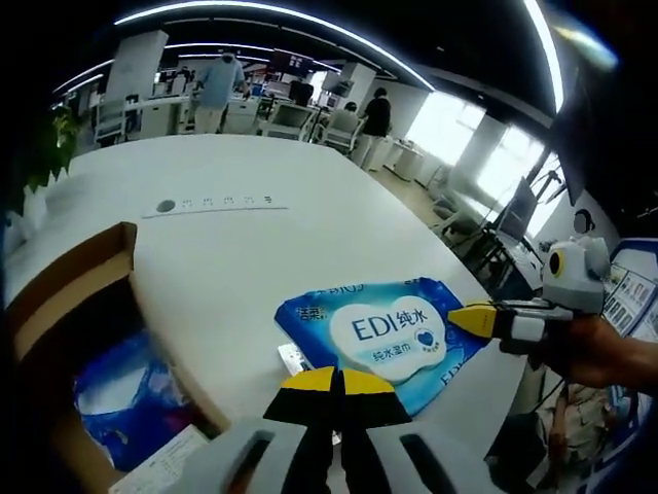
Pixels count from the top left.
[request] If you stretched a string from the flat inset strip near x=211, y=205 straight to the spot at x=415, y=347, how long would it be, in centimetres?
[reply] Approximately 39.2 cm.
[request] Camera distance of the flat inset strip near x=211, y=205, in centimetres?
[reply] Approximately 34.0 cm.
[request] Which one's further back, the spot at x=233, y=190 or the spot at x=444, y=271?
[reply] The spot at x=444, y=271.
